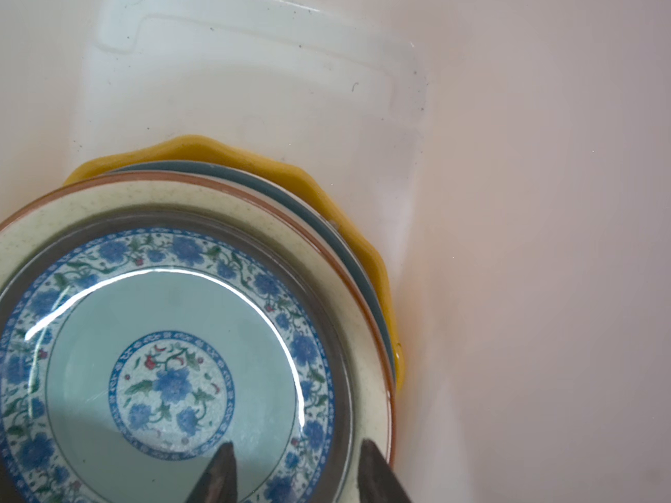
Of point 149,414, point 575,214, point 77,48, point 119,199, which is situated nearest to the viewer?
point 119,199

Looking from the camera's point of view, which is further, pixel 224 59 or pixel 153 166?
pixel 224 59

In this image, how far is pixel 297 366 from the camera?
142 mm

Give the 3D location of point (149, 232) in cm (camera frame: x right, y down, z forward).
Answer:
(-7.1, -0.7, 12.5)

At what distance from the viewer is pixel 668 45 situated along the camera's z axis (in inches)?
8.52

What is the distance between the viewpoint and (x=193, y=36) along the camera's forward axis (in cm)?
18.2

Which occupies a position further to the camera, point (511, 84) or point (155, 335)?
point (511, 84)

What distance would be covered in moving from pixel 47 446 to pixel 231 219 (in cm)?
12.4

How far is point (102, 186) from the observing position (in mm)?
116

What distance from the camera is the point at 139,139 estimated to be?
0.590 ft

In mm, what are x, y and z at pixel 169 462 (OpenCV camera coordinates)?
(-73, 87, 143)

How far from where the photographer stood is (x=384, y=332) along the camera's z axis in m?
0.136

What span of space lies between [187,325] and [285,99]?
122 millimetres

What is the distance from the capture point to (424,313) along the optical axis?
0.208 metres

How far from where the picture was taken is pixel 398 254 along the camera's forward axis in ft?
0.666

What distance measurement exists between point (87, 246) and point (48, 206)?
0.018m

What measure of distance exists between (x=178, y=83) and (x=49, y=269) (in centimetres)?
11.2
